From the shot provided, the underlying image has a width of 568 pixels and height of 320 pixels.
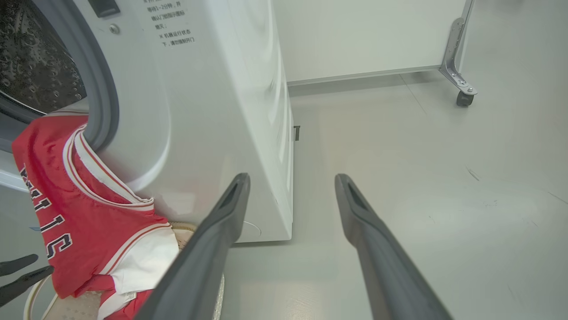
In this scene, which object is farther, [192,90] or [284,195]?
[284,195]

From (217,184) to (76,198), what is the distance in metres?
0.206

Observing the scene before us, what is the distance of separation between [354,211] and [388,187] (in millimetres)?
510

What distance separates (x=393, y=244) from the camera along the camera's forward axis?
0.236ft

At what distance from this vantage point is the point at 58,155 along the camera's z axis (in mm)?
285

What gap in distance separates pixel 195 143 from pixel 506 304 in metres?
0.538

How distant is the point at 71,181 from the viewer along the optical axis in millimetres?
295

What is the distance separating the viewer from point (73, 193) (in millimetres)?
302

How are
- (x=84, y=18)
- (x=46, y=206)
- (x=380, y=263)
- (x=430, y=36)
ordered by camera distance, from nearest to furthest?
(x=380, y=263) → (x=84, y=18) → (x=46, y=206) → (x=430, y=36)

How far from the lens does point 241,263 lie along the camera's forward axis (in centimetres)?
47.1

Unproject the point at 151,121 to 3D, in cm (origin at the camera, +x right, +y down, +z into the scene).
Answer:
(-15.5, -6.5, 25.5)

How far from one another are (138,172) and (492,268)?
0.619 meters

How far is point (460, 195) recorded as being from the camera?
1.590 feet

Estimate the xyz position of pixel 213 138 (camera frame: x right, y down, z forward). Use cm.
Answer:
(-7.9, -4.4, 25.1)

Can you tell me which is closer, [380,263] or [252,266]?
[380,263]

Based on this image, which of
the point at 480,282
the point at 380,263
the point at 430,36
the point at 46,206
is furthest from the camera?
the point at 430,36

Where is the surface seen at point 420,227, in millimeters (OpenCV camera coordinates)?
(294, 109, 452)

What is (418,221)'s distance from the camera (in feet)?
1.516

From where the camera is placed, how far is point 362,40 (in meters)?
0.720

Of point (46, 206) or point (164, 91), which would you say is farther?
point (46, 206)

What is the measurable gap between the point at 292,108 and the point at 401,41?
0.437m

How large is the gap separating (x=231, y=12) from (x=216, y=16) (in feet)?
0.184

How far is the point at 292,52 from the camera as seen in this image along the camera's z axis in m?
0.757
